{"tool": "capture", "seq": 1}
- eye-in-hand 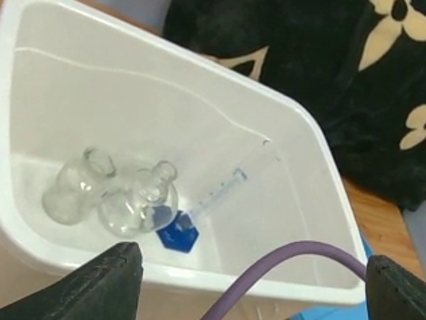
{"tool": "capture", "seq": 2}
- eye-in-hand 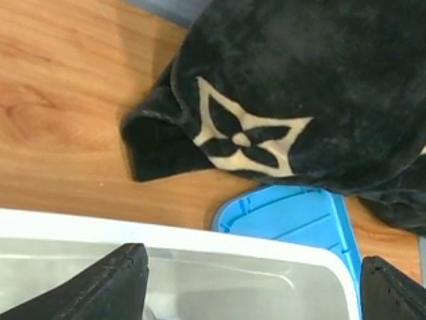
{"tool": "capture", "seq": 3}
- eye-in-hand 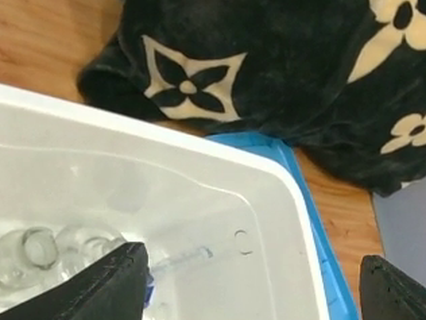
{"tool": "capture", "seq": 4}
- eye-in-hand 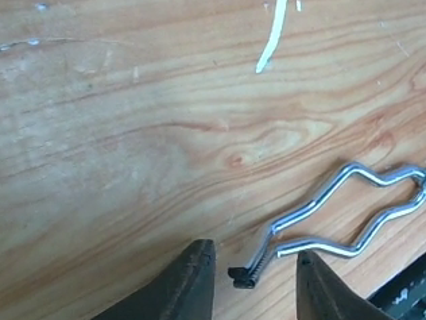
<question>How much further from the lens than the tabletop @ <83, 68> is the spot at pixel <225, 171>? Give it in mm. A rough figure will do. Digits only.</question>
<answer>27</answer>
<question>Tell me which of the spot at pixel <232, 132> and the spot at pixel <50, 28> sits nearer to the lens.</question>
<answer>spot at pixel <50, 28></answer>
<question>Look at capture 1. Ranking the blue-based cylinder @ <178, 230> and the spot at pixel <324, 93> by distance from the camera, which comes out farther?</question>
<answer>spot at pixel <324, 93></answer>
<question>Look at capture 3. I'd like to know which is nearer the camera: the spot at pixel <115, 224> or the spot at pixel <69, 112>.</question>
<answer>spot at pixel <69, 112></answer>
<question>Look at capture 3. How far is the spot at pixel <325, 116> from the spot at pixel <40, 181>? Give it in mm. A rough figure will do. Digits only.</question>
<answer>354</answer>
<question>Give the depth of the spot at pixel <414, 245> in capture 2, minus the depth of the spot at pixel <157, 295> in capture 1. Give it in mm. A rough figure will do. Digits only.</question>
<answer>501</answer>
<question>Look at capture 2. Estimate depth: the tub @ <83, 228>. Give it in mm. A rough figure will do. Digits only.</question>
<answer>280</answer>
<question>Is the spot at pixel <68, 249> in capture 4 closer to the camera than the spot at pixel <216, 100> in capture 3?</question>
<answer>yes</answer>
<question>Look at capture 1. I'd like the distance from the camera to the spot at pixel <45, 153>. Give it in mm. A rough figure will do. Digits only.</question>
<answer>536</answer>
